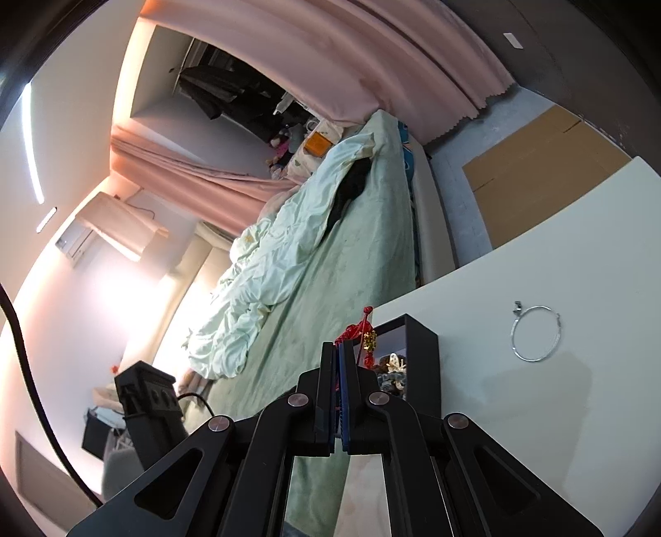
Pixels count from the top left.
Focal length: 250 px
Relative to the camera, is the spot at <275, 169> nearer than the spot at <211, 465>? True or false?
false
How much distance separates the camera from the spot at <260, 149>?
2.18 meters
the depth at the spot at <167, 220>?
2.08 meters
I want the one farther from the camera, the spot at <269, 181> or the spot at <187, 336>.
the spot at <269, 181>
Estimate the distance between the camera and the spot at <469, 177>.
0.98 meters
